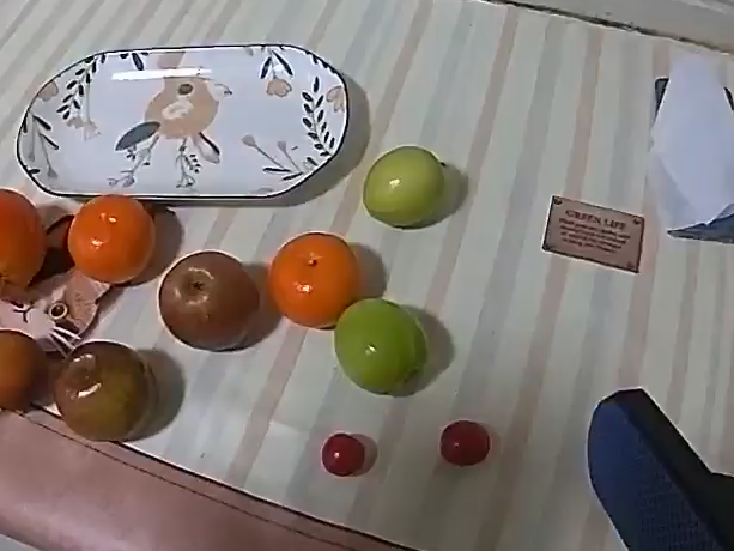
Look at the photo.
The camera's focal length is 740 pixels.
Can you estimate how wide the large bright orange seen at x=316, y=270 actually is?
It's about 0.059m across.

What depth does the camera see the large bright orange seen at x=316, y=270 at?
Around 0.467m.

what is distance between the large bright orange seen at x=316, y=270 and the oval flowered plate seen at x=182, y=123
That's roughly 0.202m.

